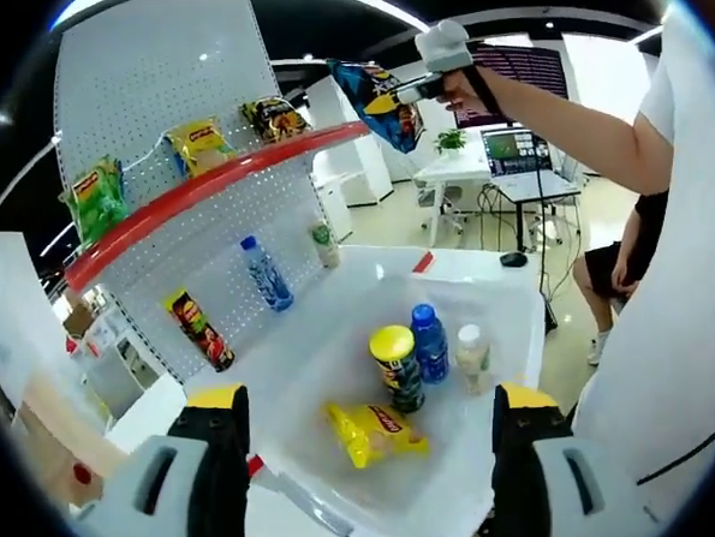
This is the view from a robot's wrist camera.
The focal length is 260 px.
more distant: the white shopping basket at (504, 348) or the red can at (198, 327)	The red can.
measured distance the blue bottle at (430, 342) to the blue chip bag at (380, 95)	42.2 centimeters.
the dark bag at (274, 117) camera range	52.7 centimeters.
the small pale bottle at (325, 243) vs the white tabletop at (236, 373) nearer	The white tabletop.
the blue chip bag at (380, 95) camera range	32.3 centimeters.
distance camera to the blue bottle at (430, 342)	42.3 centimeters.
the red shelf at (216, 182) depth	31.6 centimeters.
